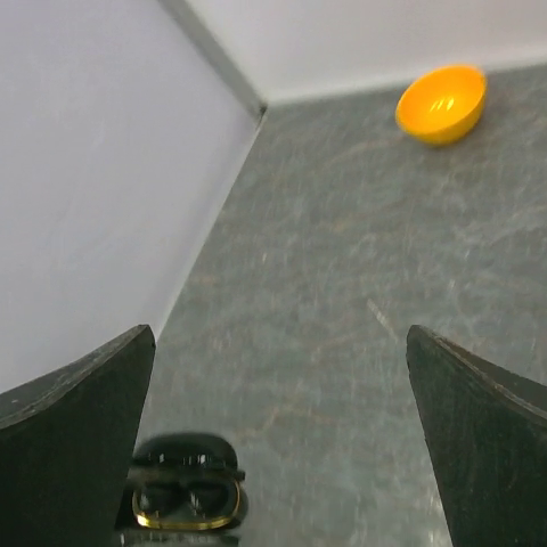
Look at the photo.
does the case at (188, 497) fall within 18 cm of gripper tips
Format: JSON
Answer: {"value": true}
